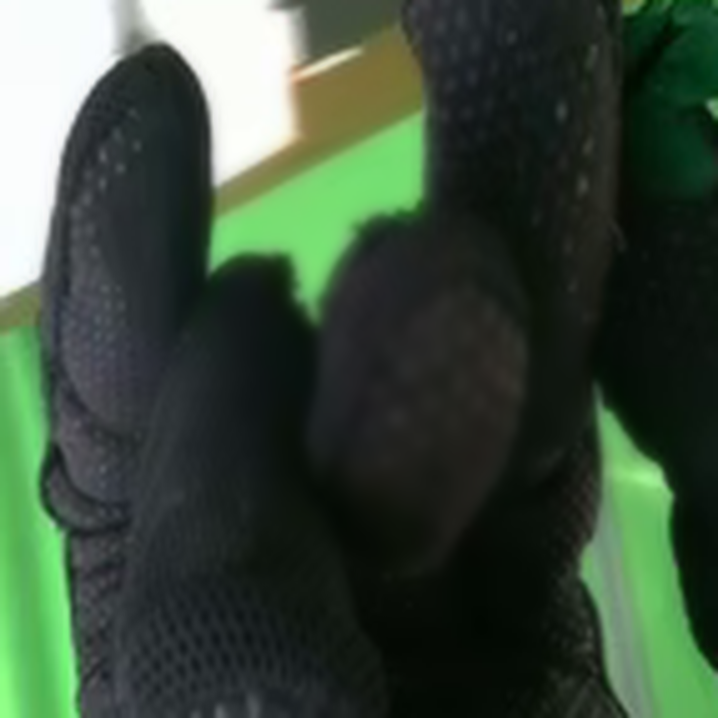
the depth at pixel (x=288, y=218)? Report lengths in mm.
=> 1127mm
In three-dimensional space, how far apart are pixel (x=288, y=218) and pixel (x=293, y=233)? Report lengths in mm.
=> 20mm
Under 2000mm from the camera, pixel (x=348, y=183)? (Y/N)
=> Y
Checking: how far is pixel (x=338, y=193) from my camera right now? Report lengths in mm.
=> 1143mm
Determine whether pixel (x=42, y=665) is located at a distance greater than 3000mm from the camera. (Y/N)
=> N
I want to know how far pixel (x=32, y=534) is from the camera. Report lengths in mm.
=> 1240mm
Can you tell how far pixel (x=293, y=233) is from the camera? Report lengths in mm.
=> 1130mm
